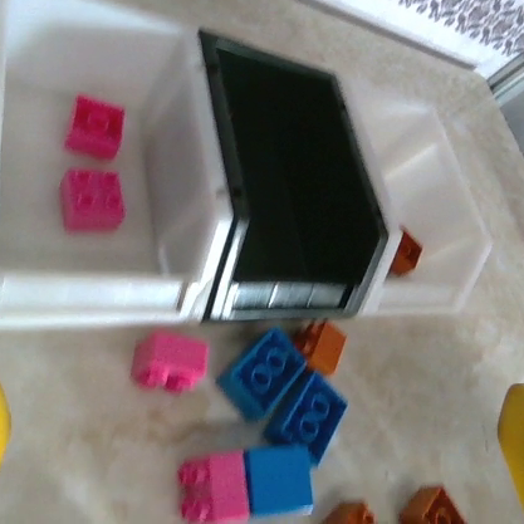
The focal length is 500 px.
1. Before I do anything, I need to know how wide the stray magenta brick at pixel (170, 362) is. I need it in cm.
4.2 cm
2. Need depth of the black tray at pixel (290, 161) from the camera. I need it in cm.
40.4 cm
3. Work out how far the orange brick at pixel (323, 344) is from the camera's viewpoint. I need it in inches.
12.5 in
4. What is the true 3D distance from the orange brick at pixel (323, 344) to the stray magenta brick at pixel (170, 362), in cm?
10.7 cm
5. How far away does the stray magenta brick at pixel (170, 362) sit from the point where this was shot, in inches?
10.2 in
